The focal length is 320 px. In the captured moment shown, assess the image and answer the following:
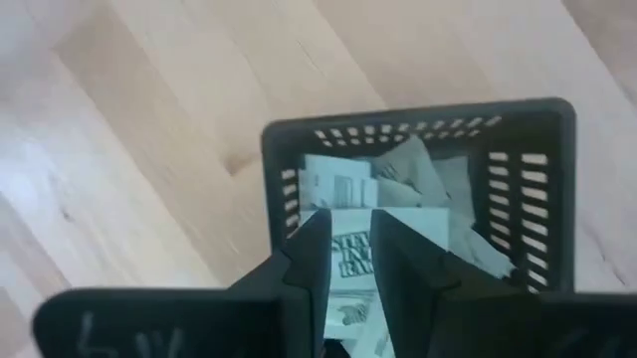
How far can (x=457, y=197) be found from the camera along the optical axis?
16.8 cm

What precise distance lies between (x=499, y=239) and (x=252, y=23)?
0.560 ft

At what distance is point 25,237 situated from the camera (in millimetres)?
215

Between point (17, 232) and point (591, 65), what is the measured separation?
13.90 inches

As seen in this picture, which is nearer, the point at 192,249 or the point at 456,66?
the point at 456,66

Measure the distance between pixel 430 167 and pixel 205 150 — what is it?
125 mm

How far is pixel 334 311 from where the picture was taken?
13.8cm

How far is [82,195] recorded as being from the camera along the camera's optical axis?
8.08 inches

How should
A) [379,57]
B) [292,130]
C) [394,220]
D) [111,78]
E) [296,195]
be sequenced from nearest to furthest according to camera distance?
[394,220]
[292,130]
[296,195]
[379,57]
[111,78]

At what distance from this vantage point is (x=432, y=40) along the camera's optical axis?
0.543ft

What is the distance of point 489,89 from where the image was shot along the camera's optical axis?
0.539 ft

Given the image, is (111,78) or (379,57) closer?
(379,57)

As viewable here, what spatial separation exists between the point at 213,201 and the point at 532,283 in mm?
166

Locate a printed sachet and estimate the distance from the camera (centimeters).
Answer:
(350, 256), 13.7 centimeters

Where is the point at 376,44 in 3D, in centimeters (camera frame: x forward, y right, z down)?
(17.0, 3.1, -7.1)

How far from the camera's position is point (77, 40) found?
0.637 ft

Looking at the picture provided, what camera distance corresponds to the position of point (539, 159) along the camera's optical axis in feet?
0.41

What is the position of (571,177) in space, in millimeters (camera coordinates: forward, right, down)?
(114, 91, 0)

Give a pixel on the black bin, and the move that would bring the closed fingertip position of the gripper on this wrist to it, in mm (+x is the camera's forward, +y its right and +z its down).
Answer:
(543,174), offset (13, 76, -20)
